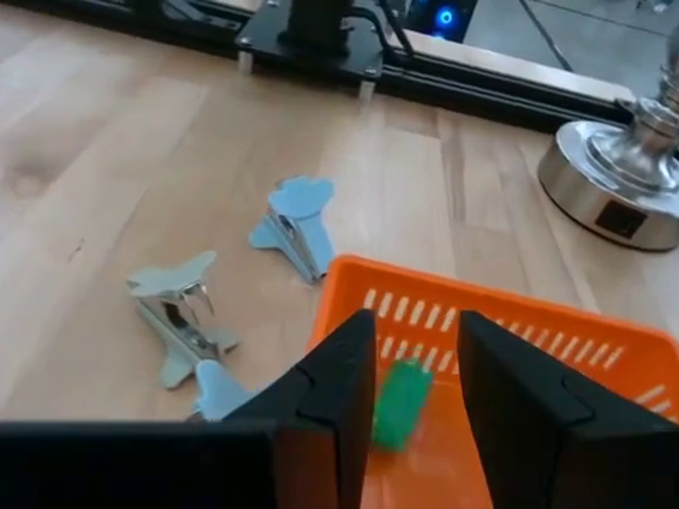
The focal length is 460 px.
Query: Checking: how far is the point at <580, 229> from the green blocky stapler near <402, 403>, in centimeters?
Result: 22.2 centimeters.
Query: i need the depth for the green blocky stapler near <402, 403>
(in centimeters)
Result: 18.7 centimeters.
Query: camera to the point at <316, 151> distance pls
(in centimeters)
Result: 33.6 centimeters.
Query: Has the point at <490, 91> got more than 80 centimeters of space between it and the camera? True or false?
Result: False.
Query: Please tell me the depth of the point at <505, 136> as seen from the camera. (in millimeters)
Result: 408 millimeters.
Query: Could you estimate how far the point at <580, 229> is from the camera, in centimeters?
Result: 32.7 centimeters.
